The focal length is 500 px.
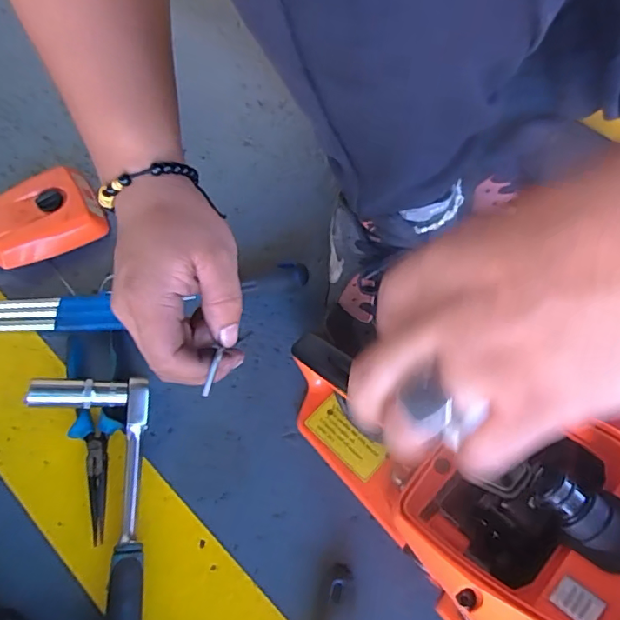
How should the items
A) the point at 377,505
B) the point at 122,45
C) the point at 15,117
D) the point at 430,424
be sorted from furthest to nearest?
the point at 15,117
the point at 377,505
the point at 122,45
the point at 430,424

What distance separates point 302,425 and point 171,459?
0.411 feet

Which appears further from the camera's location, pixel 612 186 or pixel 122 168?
pixel 122 168

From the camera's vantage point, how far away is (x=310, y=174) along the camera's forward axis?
1.853 feet

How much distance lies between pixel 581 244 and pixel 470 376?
55 millimetres

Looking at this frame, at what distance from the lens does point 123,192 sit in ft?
1.054

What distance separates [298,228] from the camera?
0.540 m

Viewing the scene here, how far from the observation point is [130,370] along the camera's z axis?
0.482 meters

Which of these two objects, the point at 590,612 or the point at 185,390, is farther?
the point at 185,390

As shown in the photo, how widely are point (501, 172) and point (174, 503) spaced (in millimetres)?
404

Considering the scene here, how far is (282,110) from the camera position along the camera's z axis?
60.8cm

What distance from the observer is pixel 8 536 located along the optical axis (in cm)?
46.0

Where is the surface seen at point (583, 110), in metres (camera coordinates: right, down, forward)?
(0.211, -0.154, 0.376)

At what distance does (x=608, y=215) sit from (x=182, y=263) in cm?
22.1

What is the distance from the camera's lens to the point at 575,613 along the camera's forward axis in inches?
8.29

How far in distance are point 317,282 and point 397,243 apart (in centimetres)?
13.9

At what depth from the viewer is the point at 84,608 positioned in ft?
1.372

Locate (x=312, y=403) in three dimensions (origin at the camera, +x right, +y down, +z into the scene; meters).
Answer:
(0.003, 0.086, 0.452)

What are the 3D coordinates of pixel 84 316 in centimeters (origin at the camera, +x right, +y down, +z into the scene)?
(-21.8, 0.6, 49.9)

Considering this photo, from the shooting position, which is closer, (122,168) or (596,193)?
(596,193)

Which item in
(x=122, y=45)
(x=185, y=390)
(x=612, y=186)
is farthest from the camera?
(x=185, y=390)

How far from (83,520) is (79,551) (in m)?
0.025

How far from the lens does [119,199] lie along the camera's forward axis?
0.326m
